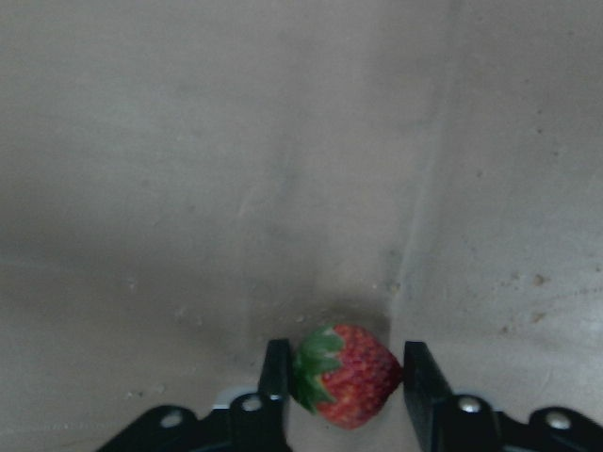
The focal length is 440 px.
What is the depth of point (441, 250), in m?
0.151
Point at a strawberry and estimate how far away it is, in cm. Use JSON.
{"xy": [347, 376], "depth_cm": 13.4}
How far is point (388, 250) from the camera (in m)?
0.149
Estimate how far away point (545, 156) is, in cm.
14.6
